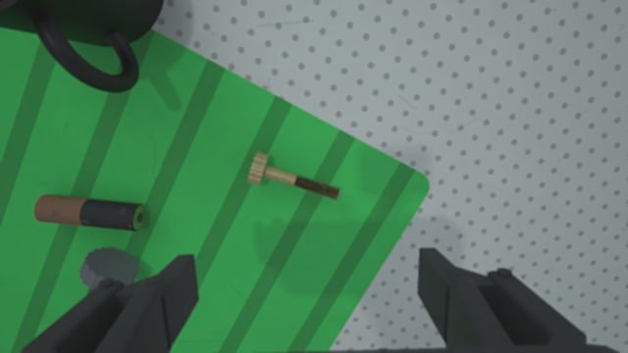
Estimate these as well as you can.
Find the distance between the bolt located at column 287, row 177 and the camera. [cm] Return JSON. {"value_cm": 25.5}
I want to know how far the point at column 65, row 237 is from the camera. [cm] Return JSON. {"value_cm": 28.0}
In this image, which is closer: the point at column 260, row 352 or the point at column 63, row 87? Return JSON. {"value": "point at column 63, row 87"}
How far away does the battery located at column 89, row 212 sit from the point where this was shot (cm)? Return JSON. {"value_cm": 25.5}
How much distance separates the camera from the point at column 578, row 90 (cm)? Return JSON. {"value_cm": 26.0}
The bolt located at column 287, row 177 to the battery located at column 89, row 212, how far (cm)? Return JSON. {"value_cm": 14.5}
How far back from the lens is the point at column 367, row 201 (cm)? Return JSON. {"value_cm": 27.8}
